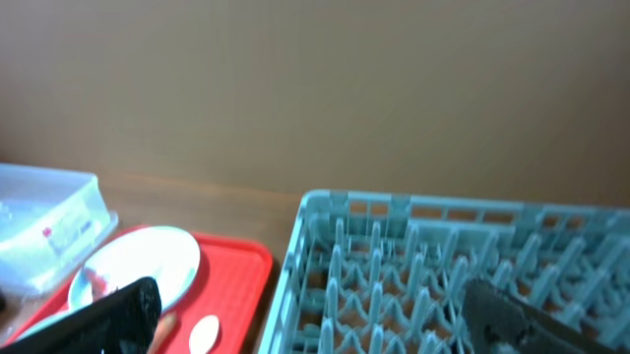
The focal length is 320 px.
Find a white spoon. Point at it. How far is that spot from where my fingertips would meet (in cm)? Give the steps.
Where the fingertips would meet: pixel (311, 293), depth ≈ 9.5 cm
White spoon: pixel (204, 333), depth ≈ 41.1 cm
Forward = object depth - fingertip depth = 41.1 - 9.5 = 31.6 cm
Right of the fingertips ≈ -13.9 cm
Down from the fingertips ≈ 16.9 cm
Straight-line distance = √(forward² + right² + down²) = √(31.6² + (-13.9)² + 16.9²) = 38.4 cm
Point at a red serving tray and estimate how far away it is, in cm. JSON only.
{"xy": [223, 293], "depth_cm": 46.8}
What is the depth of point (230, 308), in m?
0.45
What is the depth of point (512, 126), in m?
0.50
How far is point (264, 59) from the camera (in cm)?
53.5
